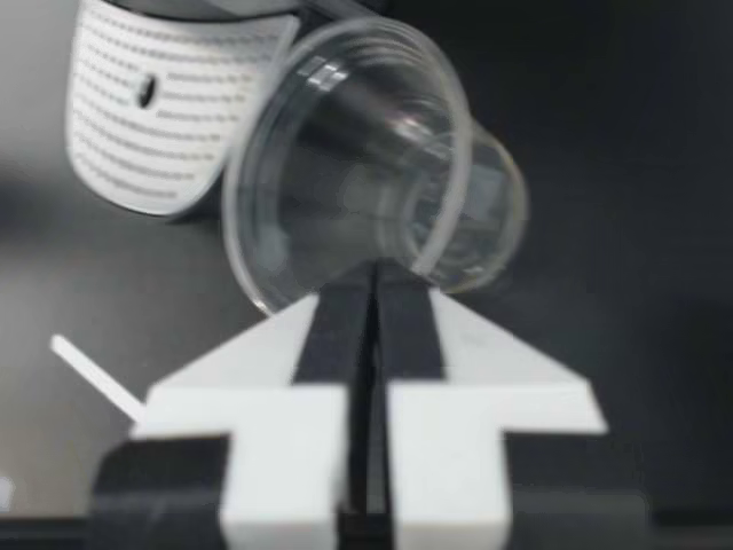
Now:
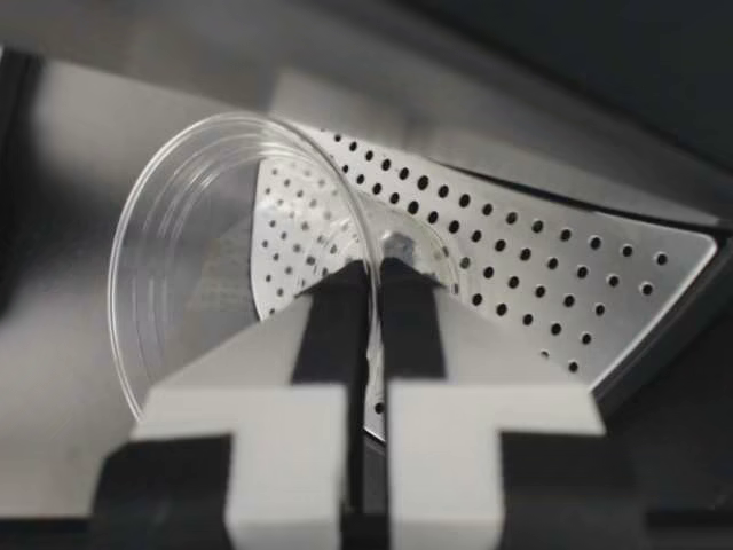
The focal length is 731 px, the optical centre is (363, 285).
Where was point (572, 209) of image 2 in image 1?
[229, 23]
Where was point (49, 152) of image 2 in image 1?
out of view
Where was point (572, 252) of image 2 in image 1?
[229, 48]
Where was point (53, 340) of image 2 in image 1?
out of view
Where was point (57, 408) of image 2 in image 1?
out of view
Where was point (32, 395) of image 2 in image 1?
out of view
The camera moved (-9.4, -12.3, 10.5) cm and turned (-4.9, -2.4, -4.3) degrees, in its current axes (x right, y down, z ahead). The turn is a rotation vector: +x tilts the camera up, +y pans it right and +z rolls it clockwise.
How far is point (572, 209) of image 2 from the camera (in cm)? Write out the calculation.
In image 1: (229, 23)
Lens distortion: small
Corrected for the turn = (229, 23) rotated by (4.9, 2.4, 4.3) degrees = (279, -57)
Disparity in x = 279 - 572 = -293 px
Pixels from centre = 279 - 363 = -84 px
Depth = (focal length * move right - pixels from centre * move ahead) / disparity = (731 * (-9.4) - (-84) * 10.5) / (-293) = (-6871.4 - (-882)) / (-293) = -5989.4 / (-293) = 20.4 cm
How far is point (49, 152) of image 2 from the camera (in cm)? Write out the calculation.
In image 1: out of view, so can't triangulate
Estimated depth ~ 49.1 cm
